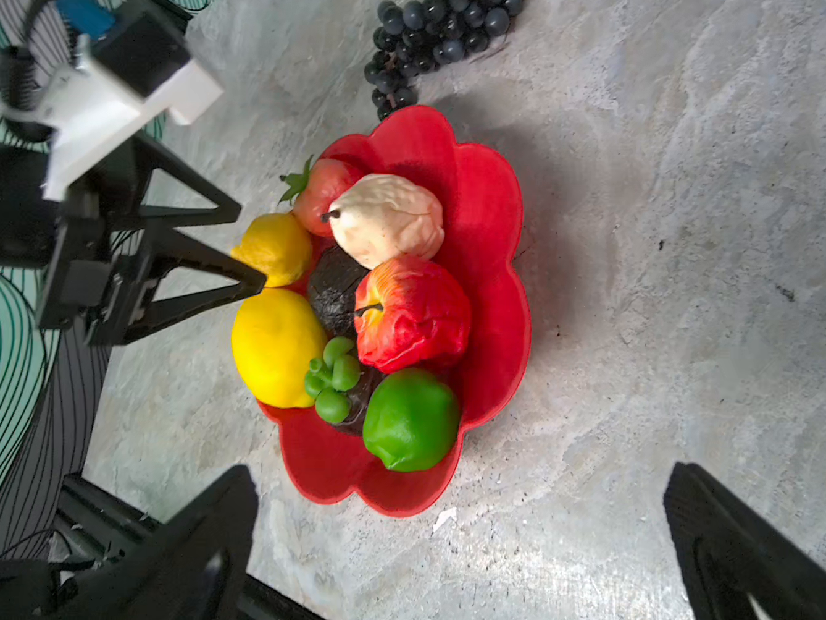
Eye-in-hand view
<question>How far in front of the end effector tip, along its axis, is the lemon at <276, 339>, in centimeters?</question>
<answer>About 17.1 cm.</answer>
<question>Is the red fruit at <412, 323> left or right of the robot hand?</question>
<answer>Left for the red fruit at <412, 323>.</answer>
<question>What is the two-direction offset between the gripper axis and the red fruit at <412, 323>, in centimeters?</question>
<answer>The gripper should go 2.5 cm left and 5.3 cm down.</answer>
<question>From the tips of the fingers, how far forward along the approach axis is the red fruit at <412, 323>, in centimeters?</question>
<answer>13.3 cm forward.</answer>
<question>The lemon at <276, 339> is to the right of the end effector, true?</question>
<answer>no</answer>
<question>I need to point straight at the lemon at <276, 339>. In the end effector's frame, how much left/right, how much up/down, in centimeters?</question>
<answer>To center the lemon at <276, 339> on the tool axis, the gripper moves 12.6 cm left and 9.3 cm down.</answer>
